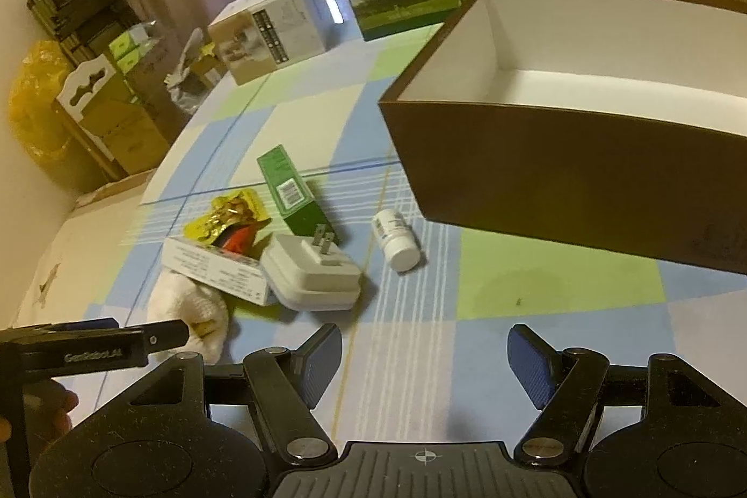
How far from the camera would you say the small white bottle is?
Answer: 30.0 centimeters.
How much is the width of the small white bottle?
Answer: 2.5 centimeters.
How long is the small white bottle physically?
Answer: 5.3 centimeters.
